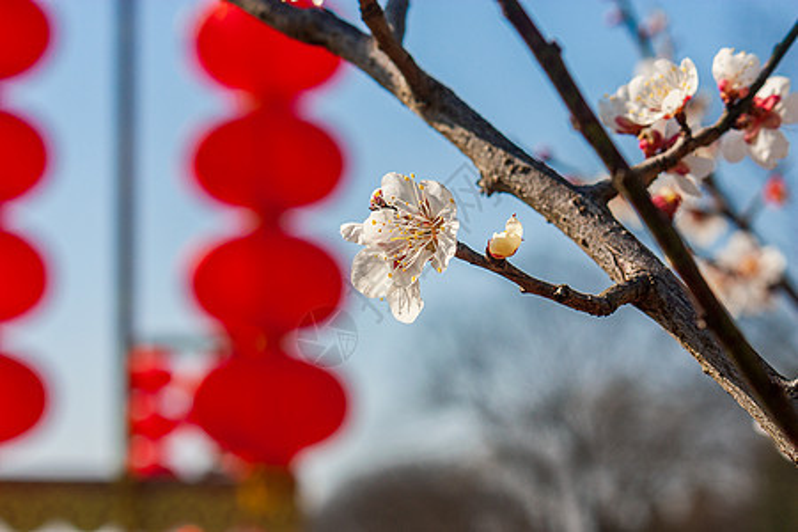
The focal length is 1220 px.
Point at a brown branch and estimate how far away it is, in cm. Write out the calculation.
Pixel: (561, 289)
Edges: (456, 256), (641, 300)
Apparent span = sqrt((641 - 456)**2 + (300 - 256)**2) = 190 px
Actual span ~ 3.6 cm
Depth = focal length * actual span / apparent span = 1220 * 3.6 / 190 = 23.1 cm
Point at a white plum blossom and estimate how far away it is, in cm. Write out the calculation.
Pixel: (403, 242)
Edges: (383, 297), (424, 181)
Apparent span = sqrt((424 - 383)**2 + (297 - 181)**2) = 123 px
Actual span ~ 2.6 cm
Depth = focal length * actual span / apparent span = 1220 * 2.6 / 123 = 25.8 cm
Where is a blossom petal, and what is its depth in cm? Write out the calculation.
Pixel: (371, 273)
Edges: (362, 250), (380, 297)
Apparent span = sqrt((380 - 362)**2 + (297 - 250)**2) = 50 px
Actual span ~ 1.1 cm
Depth = focal length * actual span / apparent span = 1220 * 1.1 / 50 = 26.8 cm
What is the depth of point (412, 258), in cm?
25.9
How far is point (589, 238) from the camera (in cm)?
25.6
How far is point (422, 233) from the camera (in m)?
0.263
